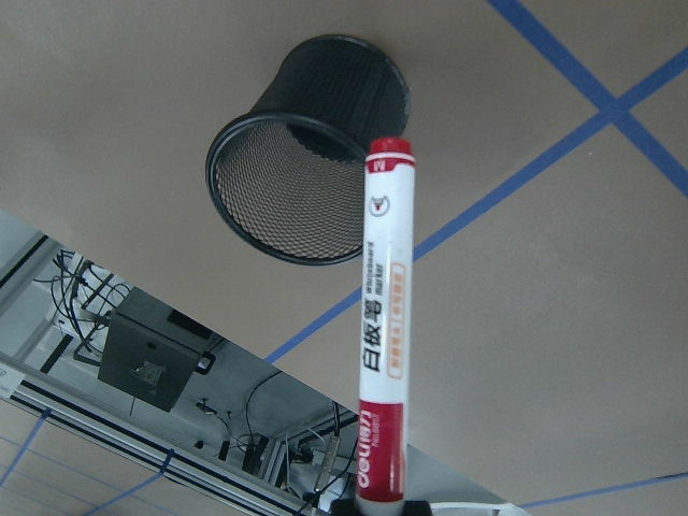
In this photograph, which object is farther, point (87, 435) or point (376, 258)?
point (87, 435)

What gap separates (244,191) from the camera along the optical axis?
28.6 cm

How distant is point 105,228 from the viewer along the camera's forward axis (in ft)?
1.56

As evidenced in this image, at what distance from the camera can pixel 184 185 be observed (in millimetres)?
411

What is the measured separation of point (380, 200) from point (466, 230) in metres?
0.26

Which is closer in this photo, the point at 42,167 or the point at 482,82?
the point at 482,82

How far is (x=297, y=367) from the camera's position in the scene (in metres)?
0.57

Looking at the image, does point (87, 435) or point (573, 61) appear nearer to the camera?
point (573, 61)

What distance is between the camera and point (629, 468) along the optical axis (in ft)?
1.84

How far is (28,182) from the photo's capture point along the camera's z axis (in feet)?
1.49

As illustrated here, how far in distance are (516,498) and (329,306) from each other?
42.9cm

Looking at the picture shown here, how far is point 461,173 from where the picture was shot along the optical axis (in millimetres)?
340

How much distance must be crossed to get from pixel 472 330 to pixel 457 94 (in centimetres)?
22.9

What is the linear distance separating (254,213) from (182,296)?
10.71 inches

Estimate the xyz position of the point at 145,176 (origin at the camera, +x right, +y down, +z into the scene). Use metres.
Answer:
(-0.165, -0.069, 0.415)

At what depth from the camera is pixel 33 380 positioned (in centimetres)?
103.0

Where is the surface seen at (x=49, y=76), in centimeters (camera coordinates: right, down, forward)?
(-21.6, -13.5, 36.5)

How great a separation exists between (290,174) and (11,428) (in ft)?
3.75

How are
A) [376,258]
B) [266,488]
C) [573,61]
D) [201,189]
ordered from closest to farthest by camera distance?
1. [376,258]
2. [573,61]
3. [201,189]
4. [266,488]

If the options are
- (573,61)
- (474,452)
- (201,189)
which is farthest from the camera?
(474,452)

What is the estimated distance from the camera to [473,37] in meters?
0.28

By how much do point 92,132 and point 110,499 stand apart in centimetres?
127.8

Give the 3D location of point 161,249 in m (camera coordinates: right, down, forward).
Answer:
(-0.174, -0.010, 0.477)
